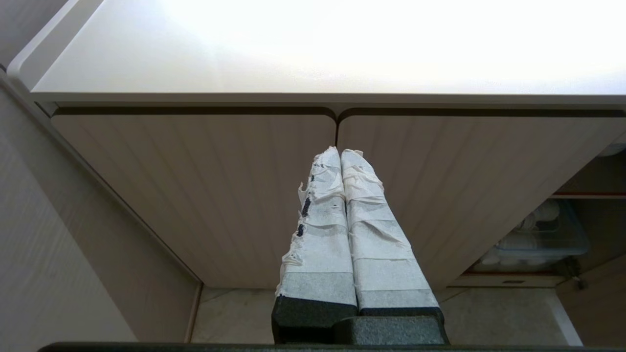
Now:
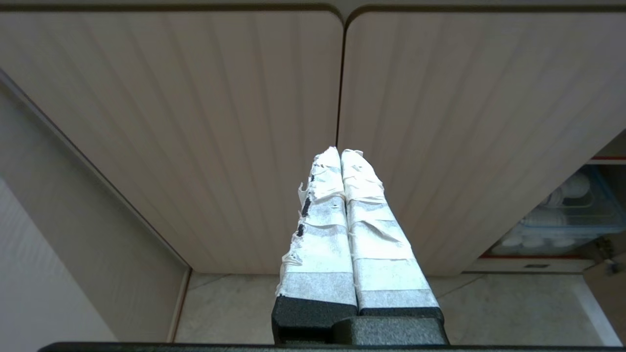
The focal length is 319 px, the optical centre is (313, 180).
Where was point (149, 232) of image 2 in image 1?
[168, 254]
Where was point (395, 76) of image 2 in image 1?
[377, 152]
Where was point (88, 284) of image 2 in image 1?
[122, 305]
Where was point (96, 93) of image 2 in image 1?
[141, 161]
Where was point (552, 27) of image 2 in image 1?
[493, 124]
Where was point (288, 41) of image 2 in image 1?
[294, 131]
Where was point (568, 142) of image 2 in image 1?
[520, 193]
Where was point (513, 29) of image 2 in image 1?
[464, 125]
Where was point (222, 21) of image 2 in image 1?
[244, 120]
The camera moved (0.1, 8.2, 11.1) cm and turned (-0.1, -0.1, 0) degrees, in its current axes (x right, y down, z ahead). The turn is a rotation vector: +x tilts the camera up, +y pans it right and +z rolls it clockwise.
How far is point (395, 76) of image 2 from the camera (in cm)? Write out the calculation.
Same point in image 1: (377, 152)
Lens distortion: small
Corrected for the turn = (377, 152) rotated by (0.1, 0.1, 0) degrees = (378, 151)
Parallax in y = 151 − 76 = 75 px
Pixels from centre = 151 − 180 = -29 px
Depth = (focal length × move down − pixels from centre × move ahead) ÷ parallax = (319 × 8.2 − (-29) × 11.1) ÷ 75 = (2615.8 − (-321.9)) ÷ 75 = 2937.7 ÷ 75 = 39.2 cm
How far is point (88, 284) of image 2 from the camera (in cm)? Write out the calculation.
Same point in image 1: (122, 305)
Lens distortion: small
Corrected for the turn = (122, 305) rotated by (0.1, 0.1, 0) degrees = (123, 304)
Parallax in x = 123 − 88 = 35 px
Pixels from centre = 123 − 313 = -190 px
Depth = (focal length × move right − pixels from centre × move ahead) ÷ parallax = (319 × 0.1 − (-190) × 11.1) ÷ 35 = (31.9 − (-2109)) ÷ 35 = 2140.9 ÷ 35 = 61.2 cm
